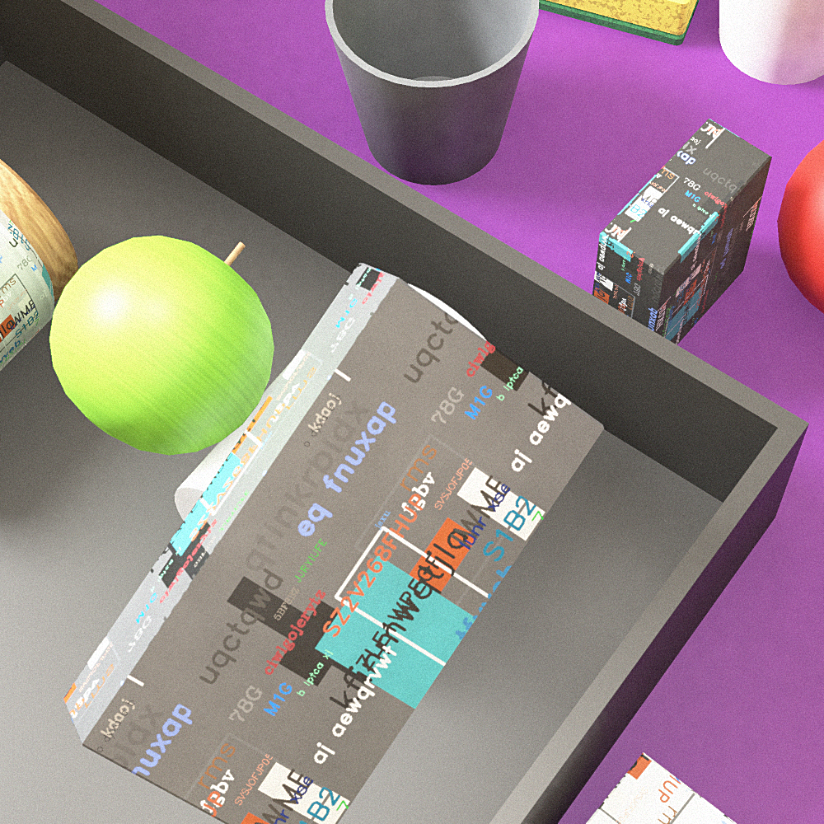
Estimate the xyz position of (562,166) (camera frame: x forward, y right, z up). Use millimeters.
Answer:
(770, 64, 105)

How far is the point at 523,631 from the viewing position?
66.3 cm

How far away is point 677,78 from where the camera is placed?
31.17 inches

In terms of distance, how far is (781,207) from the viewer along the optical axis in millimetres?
704

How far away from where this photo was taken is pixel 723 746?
0.643 meters

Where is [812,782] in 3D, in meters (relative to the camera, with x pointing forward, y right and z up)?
(0.636, 0.142, -0.131)

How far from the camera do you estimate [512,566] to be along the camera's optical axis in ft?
2.218

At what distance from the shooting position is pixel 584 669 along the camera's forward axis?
2.151 feet

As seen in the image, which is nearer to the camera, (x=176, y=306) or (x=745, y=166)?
(x=176, y=306)

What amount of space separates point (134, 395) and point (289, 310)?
0.147 meters

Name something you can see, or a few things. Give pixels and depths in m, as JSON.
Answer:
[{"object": "cup", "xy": [433, 49], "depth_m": 0.779}]

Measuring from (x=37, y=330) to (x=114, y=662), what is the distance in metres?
0.193

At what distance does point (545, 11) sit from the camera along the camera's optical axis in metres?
0.812

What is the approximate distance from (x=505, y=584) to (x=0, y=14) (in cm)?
33.0

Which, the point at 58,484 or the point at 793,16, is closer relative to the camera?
the point at 58,484

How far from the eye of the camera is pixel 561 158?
0.772 metres

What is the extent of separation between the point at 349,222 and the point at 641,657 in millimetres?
222

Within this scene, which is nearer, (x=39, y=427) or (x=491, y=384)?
(x=491, y=384)
